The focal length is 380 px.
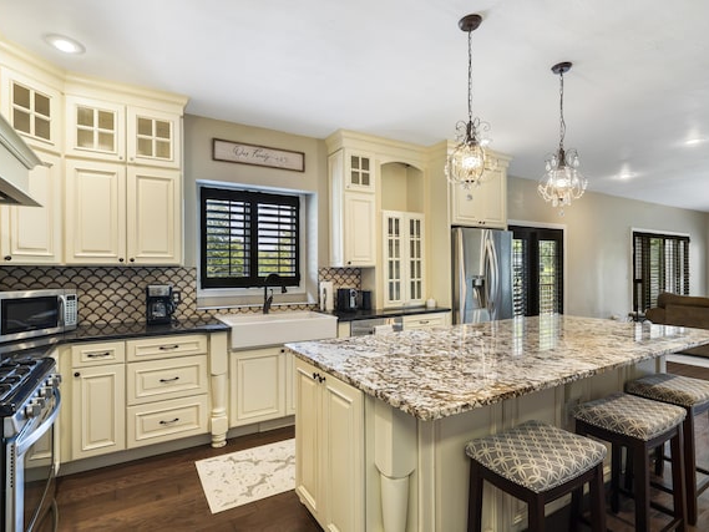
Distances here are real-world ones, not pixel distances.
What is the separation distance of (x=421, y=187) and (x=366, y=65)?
6.66 feet

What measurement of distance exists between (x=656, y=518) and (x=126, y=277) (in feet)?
12.6

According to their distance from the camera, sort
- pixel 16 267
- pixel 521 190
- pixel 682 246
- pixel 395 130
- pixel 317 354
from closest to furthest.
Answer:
1. pixel 317 354
2. pixel 16 267
3. pixel 395 130
4. pixel 521 190
5. pixel 682 246

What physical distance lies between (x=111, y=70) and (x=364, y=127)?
6.86ft

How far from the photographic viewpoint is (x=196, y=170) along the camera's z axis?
336 centimetres

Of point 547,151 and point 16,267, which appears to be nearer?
point 16,267

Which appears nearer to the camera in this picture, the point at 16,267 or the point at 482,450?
the point at 482,450

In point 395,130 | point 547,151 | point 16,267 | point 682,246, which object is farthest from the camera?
point 682,246

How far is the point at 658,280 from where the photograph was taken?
26.9ft

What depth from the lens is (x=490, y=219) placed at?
14.6ft

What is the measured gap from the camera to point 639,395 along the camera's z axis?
7.36 ft

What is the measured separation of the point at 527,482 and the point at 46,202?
3.12 meters

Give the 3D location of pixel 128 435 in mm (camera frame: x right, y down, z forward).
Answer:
(-1556, 1168, 2568)

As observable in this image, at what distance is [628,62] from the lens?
255cm

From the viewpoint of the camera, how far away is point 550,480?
4.31 ft

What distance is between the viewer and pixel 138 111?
112 inches

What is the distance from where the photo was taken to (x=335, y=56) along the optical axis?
2.44 m

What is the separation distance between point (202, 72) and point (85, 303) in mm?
1954

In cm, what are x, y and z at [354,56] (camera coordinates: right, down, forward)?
(0, -135, 244)

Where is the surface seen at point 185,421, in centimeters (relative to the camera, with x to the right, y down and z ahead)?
(-126, 115, 277)

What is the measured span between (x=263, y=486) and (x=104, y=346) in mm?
1385

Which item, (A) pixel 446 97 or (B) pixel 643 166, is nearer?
(A) pixel 446 97

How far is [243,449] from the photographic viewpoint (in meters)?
2.83
